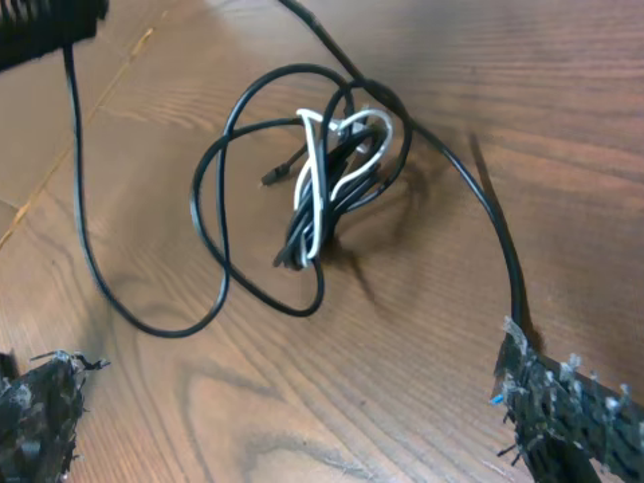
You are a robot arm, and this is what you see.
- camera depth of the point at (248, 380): 12.0in
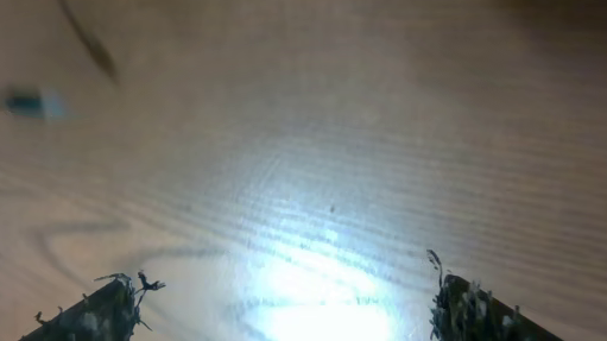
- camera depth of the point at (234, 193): 10.2in
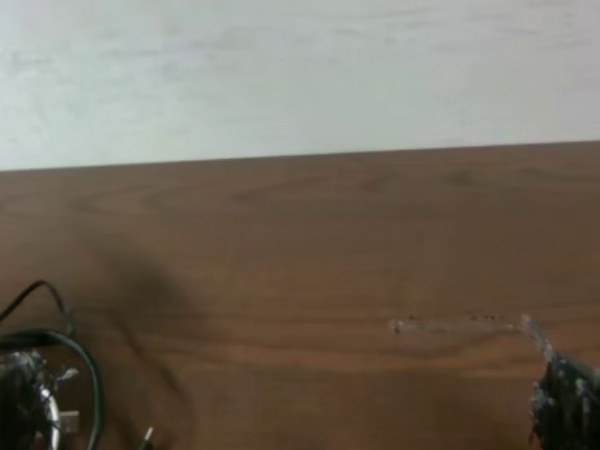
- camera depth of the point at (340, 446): 11.0in
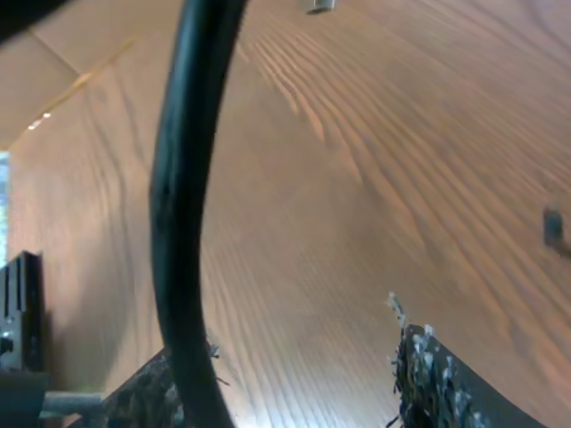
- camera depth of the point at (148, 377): 3.5in
